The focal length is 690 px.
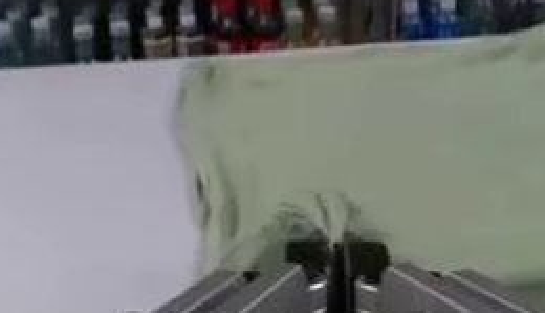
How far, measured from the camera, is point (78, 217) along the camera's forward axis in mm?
408

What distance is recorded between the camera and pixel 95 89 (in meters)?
0.56

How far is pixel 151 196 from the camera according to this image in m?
0.42

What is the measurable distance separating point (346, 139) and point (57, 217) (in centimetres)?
18.6

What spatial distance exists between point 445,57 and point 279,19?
928 mm

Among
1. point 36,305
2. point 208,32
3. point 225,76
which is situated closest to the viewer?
point 36,305

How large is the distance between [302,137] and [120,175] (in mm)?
121

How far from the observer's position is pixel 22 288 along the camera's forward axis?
357mm

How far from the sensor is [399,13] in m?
1.36

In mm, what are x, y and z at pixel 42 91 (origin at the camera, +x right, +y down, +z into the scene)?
(-185, -53, 560)

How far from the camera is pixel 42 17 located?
1388mm

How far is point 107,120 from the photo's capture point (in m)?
0.51

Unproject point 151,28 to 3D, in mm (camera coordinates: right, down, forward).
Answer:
(-247, -263, 1406)

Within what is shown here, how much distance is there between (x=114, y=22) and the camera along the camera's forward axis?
141.7 centimetres

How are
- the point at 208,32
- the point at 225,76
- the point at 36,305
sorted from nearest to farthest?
1. the point at 36,305
2. the point at 225,76
3. the point at 208,32

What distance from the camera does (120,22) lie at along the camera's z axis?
141.6cm

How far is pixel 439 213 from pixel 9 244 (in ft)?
0.77

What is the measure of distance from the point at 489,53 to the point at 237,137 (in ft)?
0.80

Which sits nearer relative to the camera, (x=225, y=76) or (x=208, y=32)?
(x=225, y=76)

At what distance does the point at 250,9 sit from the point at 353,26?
0.22 m

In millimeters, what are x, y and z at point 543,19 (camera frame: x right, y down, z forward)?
(606, -302, 1487)

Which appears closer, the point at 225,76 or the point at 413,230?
the point at 413,230
